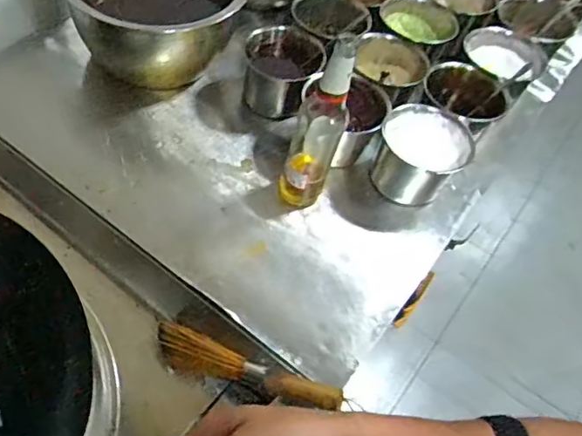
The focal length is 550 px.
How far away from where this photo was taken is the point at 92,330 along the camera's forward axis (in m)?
0.683

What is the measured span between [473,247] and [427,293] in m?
0.200

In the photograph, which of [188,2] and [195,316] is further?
[188,2]

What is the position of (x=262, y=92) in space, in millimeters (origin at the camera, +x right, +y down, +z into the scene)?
(-51, -199, 898)

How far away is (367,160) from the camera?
874 mm

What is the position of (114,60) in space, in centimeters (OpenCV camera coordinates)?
(-27.6, -24.5, 83.8)

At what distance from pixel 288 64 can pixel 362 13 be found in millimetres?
137

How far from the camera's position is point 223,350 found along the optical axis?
65.6 centimetres

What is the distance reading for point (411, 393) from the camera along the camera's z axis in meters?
1.425

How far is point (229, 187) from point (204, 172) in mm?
48

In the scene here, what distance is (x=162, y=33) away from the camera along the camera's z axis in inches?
33.39

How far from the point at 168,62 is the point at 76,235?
1.023 feet

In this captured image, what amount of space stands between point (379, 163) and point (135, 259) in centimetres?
38.5

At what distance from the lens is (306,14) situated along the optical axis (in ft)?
3.284

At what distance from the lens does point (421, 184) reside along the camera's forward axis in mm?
808

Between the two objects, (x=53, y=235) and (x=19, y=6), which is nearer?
(x=53, y=235)

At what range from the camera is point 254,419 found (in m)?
0.335

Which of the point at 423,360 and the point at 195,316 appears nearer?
the point at 195,316

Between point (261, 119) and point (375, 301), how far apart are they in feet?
1.125

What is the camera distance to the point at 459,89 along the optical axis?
889 mm

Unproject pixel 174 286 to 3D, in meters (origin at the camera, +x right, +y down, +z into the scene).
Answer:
(-0.157, 0.091, 0.713)

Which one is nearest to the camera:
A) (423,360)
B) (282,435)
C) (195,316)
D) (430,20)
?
(282,435)

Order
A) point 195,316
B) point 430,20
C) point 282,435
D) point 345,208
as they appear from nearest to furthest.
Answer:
point 282,435 < point 195,316 < point 345,208 < point 430,20
